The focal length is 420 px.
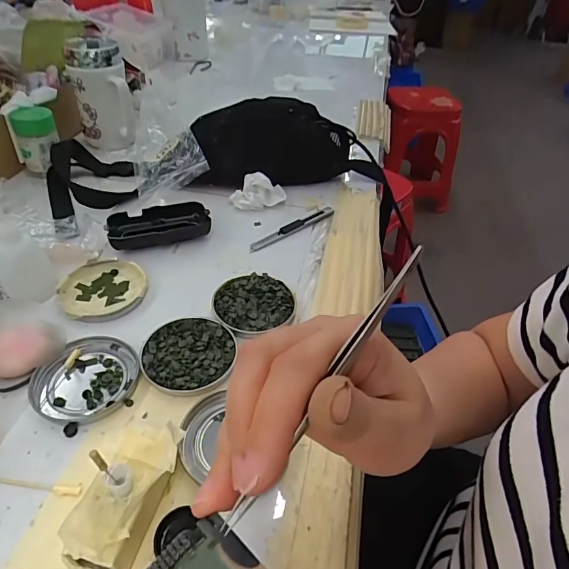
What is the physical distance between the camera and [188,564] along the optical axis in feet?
0.454

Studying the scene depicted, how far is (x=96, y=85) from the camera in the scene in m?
0.591

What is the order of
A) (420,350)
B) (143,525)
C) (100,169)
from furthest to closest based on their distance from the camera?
(420,350), (100,169), (143,525)

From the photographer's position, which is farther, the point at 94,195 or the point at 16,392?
the point at 94,195

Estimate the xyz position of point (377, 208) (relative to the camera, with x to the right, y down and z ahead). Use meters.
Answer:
(0.126, -0.103, 0.574)

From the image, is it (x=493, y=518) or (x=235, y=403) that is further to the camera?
(x=493, y=518)

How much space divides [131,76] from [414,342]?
0.962 meters

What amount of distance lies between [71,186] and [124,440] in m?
0.357

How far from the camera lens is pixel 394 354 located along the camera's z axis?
0.188 m

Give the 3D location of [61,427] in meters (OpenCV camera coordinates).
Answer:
(-0.163, 0.104, 0.309)

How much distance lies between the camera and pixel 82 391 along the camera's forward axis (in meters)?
0.332

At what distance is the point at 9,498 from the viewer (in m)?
0.274

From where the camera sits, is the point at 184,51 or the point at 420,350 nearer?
the point at 184,51

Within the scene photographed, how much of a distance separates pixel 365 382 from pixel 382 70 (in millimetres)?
1157

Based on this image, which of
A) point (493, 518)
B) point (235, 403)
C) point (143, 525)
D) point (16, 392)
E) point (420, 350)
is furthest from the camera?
point (420, 350)

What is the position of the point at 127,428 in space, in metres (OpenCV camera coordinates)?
(-0.103, 0.095, 0.279)

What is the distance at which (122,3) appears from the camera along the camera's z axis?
1010 millimetres

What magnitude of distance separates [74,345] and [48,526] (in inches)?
5.71

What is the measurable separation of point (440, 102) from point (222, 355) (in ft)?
7.429

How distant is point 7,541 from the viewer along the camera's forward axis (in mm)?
256

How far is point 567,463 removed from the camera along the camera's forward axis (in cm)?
20.7

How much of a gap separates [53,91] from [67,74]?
31 mm

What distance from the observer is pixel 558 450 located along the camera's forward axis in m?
0.214
